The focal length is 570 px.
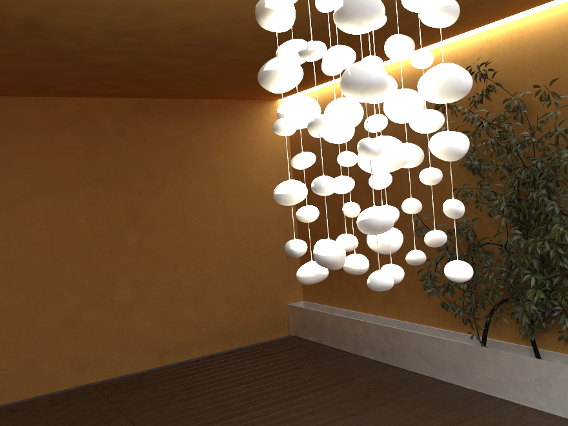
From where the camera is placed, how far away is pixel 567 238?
3.74 meters

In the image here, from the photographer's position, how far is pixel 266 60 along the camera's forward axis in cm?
510

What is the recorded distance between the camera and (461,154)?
5.52ft

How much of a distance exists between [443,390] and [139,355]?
3.28 m

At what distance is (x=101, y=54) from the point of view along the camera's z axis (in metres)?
4.43

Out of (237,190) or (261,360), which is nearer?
(261,360)

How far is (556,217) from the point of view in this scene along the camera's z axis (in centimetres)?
395

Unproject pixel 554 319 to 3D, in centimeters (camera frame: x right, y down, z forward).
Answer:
(196, 78, 414)

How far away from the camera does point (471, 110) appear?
4.91 m

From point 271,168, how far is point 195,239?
53.0 inches

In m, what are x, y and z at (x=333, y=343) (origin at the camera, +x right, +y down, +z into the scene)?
(0.56, 1.49, 6.52)

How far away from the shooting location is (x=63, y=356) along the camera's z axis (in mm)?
5874

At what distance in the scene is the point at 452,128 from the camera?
5.10 m

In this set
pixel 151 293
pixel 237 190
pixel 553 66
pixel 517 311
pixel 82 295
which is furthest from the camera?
pixel 237 190

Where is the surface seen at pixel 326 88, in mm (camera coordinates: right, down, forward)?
(487, -1437, 6613)

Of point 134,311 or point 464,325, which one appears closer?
point 464,325

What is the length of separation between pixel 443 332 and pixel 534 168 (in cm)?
196

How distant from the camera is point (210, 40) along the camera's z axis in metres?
4.32

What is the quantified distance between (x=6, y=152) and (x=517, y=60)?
4737 millimetres

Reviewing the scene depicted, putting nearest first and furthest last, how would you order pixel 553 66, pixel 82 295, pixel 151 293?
pixel 553 66, pixel 82 295, pixel 151 293

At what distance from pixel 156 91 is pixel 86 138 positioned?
35.1 inches

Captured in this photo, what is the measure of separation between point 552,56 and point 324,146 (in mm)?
2932

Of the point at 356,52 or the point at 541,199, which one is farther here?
the point at 356,52
